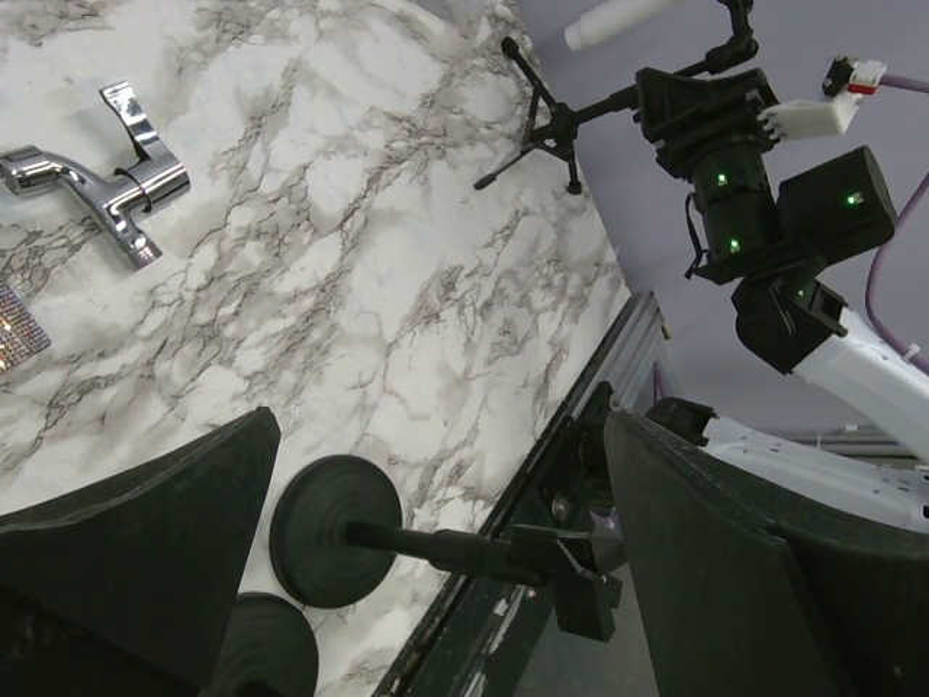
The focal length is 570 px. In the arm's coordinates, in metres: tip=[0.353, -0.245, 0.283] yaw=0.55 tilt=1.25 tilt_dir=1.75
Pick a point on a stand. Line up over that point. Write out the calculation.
Stand: at (337, 533)
Where the gripper would land: (120, 453)
Error right in the picture ~ 0.141 m
Error up in the picture ~ -0.053 m
Picture right, in the arm's axes = (cos(yaw), sin(yaw)) = (cos(0.55), sin(0.55)) = (0.853, 0.523)
Picture up, in the arm's axes = (-sin(yaw), cos(yaw)) = (-0.523, 0.853)
Move = error right * picture right + error up * picture up = 0.141 * (0.853, 0.523) + (-0.053) * (-0.523, 0.853) = (0.148, 0.029) m
New position = tip + move = (0.353, -0.245) + (0.148, 0.029) = (0.501, -0.216) m
Distance to move = sqrt(0.148**2 + 0.029**2) = 0.151 m
Lined up before moving (within 0.02 m)? 0.151 >= 0.02, so no
